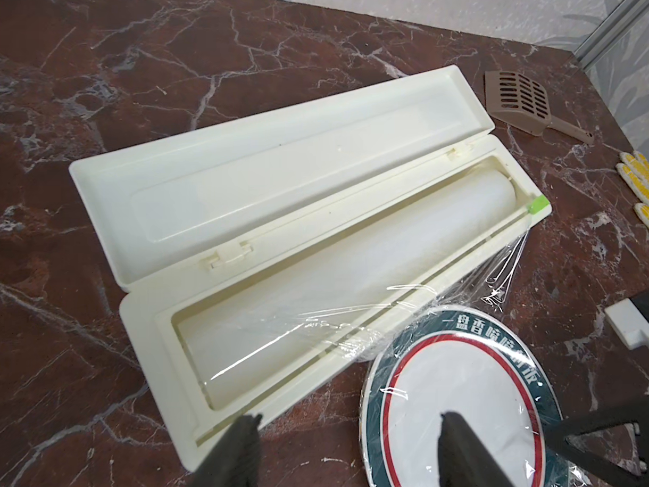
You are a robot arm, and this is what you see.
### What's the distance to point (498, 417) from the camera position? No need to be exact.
around 0.30 m

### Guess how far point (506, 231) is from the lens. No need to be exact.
around 0.29 m

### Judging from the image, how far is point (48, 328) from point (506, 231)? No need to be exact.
around 0.34 m

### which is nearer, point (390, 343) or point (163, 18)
point (390, 343)

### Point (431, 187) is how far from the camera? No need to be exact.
around 0.31 m

